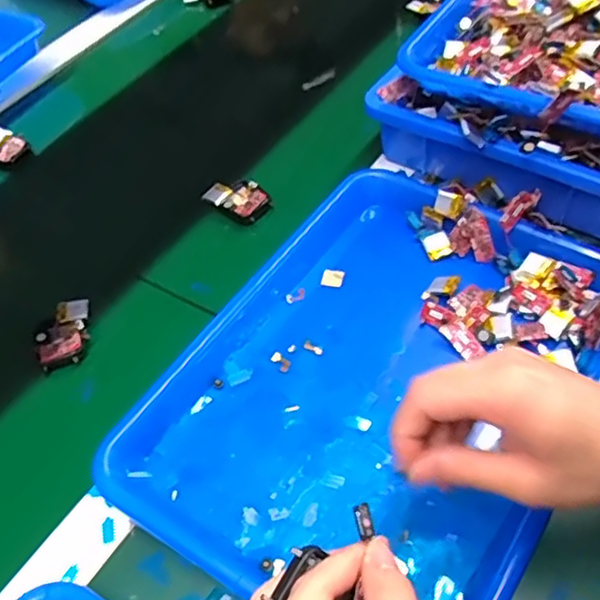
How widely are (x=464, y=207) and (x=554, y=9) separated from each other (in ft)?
0.580

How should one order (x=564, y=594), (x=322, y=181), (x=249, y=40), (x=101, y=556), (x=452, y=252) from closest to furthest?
(x=564, y=594), (x=101, y=556), (x=452, y=252), (x=249, y=40), (x=322, y=181)

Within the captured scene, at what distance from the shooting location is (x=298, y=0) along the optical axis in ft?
4.566

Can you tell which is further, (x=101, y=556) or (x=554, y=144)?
(x=554, y=144)

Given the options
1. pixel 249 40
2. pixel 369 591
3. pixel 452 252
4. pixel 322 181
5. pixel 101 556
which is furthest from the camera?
pixel 322 181

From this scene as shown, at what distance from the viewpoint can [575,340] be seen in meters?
0.406

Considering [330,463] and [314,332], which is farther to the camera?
[314,332]

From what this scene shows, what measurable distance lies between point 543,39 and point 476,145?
0.329 ft

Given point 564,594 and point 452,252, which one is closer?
point 564,594

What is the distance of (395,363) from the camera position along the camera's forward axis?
42.9cm

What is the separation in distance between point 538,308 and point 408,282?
0.098 metres

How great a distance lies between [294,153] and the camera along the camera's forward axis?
5.418 ft

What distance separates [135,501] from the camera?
0.361m

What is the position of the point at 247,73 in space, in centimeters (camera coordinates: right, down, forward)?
(-12.3, -53.7, 154.2)

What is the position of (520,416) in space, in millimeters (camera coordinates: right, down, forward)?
(99, 52, 268)

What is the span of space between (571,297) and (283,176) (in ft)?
4.323

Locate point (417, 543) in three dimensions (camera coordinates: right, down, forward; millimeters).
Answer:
(69, 143, 347)

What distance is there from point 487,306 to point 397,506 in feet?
0.530

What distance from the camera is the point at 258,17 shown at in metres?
1.296

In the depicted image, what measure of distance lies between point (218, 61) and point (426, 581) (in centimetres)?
141.6

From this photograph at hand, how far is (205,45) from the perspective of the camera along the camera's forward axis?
1505mm

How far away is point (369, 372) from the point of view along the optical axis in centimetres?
42.6

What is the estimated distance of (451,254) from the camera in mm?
480
